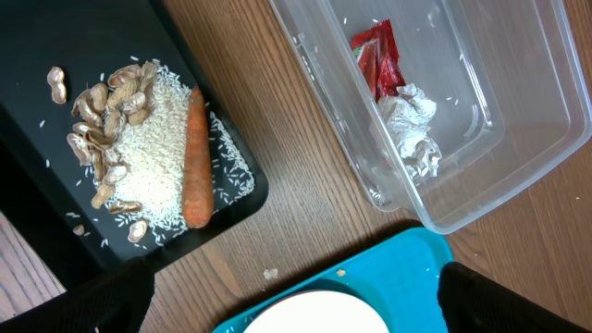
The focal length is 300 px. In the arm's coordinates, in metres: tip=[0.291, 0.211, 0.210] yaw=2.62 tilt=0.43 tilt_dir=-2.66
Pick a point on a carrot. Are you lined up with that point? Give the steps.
Carrot: pixel (198, 197)
Going straight down, the gripper lands at: (246, 181)
Gap right in the picture: about -0.043 m
Gap up in the picture: about -0.009 m
Picture right, in the arm's axes = (cos(yaw), sin(yaw)) = (cos(2.62), sin(2.62)) = (-0.867, 0.498)
Picture up, in the arm's axes = (-sin(yaw), cos(yaw)) = (-0.498, -0.867)
Move = gap right * picture right + gap up * picture up = -0.043 * (-0.867, 0.498) + (-0.009) * (-0.498, -0.867) = (0.042, -0.014) m
Target = tip + move = (0.291, 0.211) + (0.042, -0.014) = (0.333, 0.197) m
Distance to move = sqrt(0.042^2 + (-0.014)^2) = 0.044 m
Lined up (within 0.02 m)? 0.044 >= 0.02, so no
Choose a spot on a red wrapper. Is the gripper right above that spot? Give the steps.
Red wrapper: pixel (375, 50)
Going straight down, the gripper lands at: (246, 181)
Gap right in the picture: about 0.122 m
Gap up in the picture: about 0.129 m
Picture right, in the arm's axes = (cos(yaw), sin(yaw)) = (cos(2.62), sin(2.62)) = (-0.867, 0.498)
Picture up, in the arm's axes = (-sin(yaw), cos(yaw)) = (-0.498, -0.867)
Move = gap right * picture right + gap up * picture up = 0.122 * (-0.867, 0.498) + 0.129 * (-0.498, -0.867) = (-0.170, -0.051) m
Target = tip + move = (0.291, 0.211) + (-0.170, -0.051) = (0.121, 0.160) m
Distance to move = sqrt((-0.170)^2 + (-0.051)^2) = 0.177 m
Lined up (within 0.02 m)? 0.177 >= 0.02, so no
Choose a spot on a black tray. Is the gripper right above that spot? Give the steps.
Black tray: pixel (77, 35)
Going straight down, the gripper lands at: (246, 181)
Gap right in the picture: about -0.142 m
Gap up in the picture: about 0.129 m
Picture right, in the arm's axes = (cos(yaw), sin(yaw)) = (cos(2.62), sin(2.62)) = (-0.867, 0.498)
Picture up, in the arm's axes = (-sin(yaw), cos(yaw)) = (-0.498, -0.867)
Move = gap right * picture right + gap up * picture up = -0.142 * (-0.867, 0.498) + 0.129 * (-0.498, -0.867) = (0.059, -0.183) m
Target = tip + move = (0.291, 0.211) + (0.059, -0.183) = (0.350, 0.028) m
Distance to move = sqrt(0.059^2 + (-0.183)^2) = 0.192 m
Lined up (within 0.02 m)? 0.192 >= 0.02, so no
